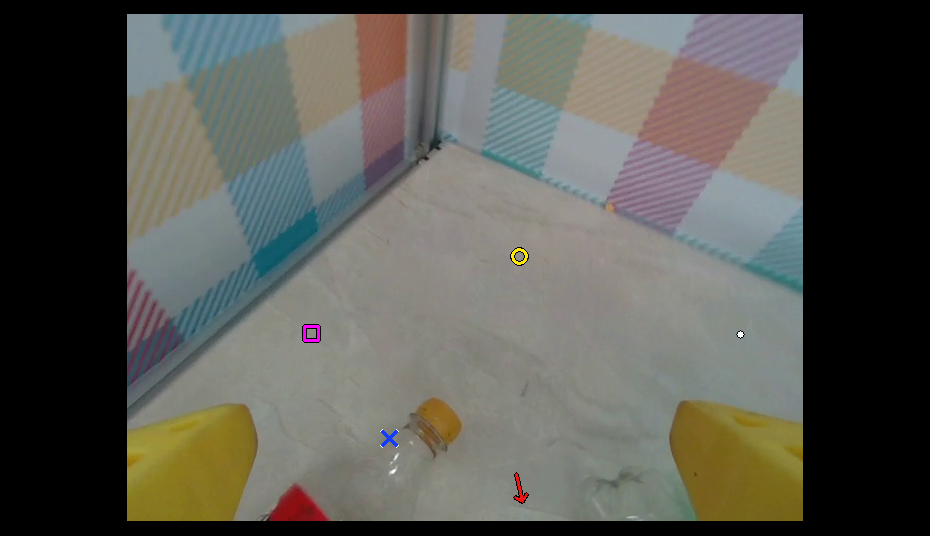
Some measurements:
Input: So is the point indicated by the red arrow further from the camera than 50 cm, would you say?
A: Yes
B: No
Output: B
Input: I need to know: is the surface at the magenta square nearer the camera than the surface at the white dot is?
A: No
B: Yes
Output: B
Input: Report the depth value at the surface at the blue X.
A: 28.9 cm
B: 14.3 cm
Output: A
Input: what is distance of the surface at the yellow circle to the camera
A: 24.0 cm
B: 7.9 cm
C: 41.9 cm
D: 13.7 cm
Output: C
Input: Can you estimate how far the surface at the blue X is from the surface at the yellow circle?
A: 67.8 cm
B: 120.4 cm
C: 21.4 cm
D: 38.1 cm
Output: C
